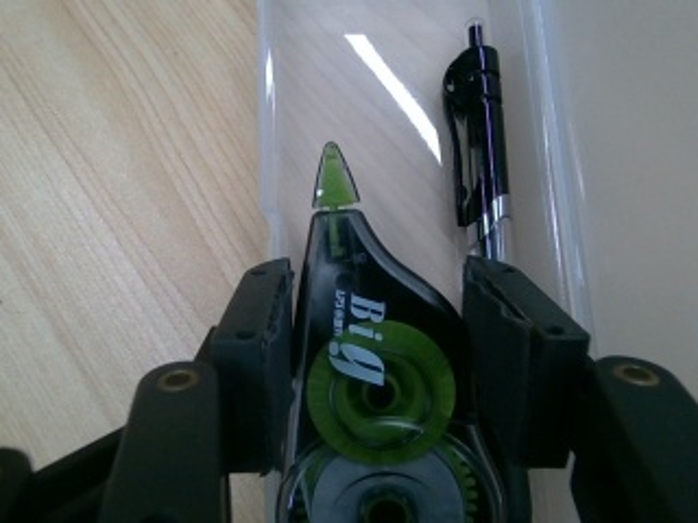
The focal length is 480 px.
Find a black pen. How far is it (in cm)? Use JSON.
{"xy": [483, 153], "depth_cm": 13.0}
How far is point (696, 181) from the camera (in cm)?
13.8
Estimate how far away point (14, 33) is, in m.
0.14
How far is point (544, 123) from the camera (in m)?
0.14
